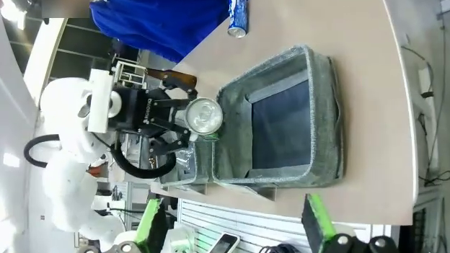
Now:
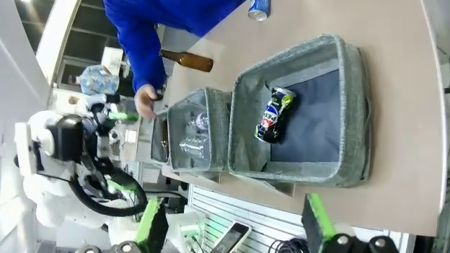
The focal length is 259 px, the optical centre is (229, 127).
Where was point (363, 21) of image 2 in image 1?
[332, 32]
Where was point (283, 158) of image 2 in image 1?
[264, 165]
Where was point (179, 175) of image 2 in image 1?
[167, 190]
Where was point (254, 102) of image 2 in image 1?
[235, 114]
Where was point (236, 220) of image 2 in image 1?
[224, 232]
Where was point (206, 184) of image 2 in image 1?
[194, 197]
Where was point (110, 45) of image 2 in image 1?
[96, 66]
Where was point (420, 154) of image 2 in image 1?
[389, 150]
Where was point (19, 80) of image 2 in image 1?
[7, 101]
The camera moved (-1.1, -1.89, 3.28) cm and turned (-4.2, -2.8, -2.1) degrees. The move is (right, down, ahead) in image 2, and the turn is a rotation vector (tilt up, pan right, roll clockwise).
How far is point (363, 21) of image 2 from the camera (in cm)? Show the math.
Match in image 1: (332, 32)
Lens distortion: too large to triangulate
Estimated depth ≈ 38.6 cm
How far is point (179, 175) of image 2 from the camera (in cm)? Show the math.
Match in image 1: (167, 190)
Lens distortion: small
Without the rotation = (167, 190) rotated by (4.2, 2.8, 2.1) degrees = (179, 168)
Shift in y = 168 − 175 = -7 px, too small to triangulate
Estimated depth ≈ 105.0 cm
